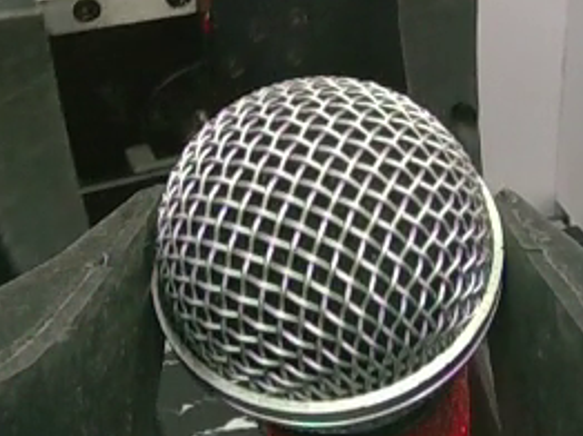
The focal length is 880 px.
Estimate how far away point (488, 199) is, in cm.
12.4
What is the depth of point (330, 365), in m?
0.110
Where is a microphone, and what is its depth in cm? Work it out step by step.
Location: (325, 292)
Opposite edges: (174, 349), (475, 349)
Apparent size = 475 - 174 = 301 px
Real size: about 4.0 cm
Distance from the camera = focal length * real size / apparent size = 880 * 4.0 / 301 = 11.7 cm
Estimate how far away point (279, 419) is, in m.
0.113
